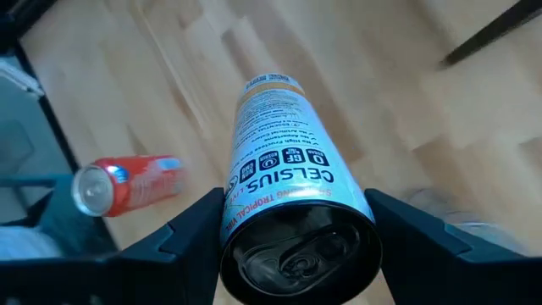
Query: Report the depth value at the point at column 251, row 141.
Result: 110 millimeters
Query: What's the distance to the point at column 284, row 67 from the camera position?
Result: 341 millimeters
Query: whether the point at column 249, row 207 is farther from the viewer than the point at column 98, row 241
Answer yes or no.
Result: No
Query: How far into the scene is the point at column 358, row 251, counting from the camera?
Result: 89 millimeters
